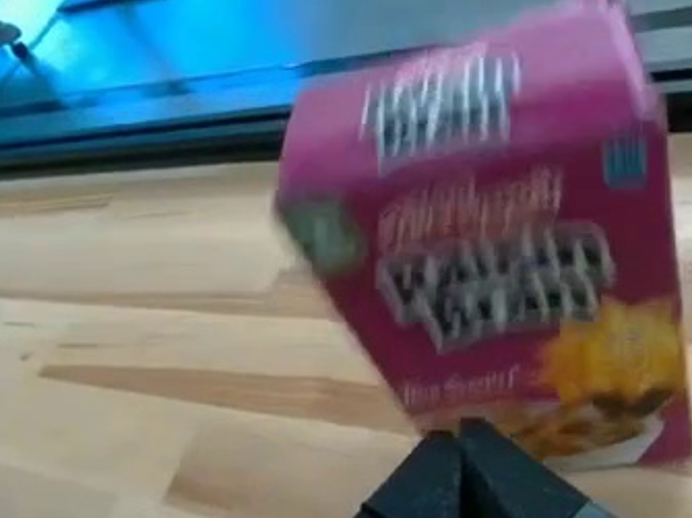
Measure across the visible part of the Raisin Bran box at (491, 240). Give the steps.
True size ≈ 6.9 cm
Edges: (306, 256), (672, 225)
Size in the image = sqrt((672 - 306)^2 + (256 - 225)^2) = 367 px
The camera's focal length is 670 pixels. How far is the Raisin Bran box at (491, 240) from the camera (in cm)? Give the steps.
Depth = focal length * true size / size in the image = 670 * 6.9 / 367 = 12.6 cm
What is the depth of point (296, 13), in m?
2.404
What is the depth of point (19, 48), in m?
3.170
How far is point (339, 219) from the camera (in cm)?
12.4
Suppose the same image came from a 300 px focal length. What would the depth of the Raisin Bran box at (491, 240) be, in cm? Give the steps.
Depth = focal length * true size / size in the image = 300 * 6.9 / 367 = 5.6 cm
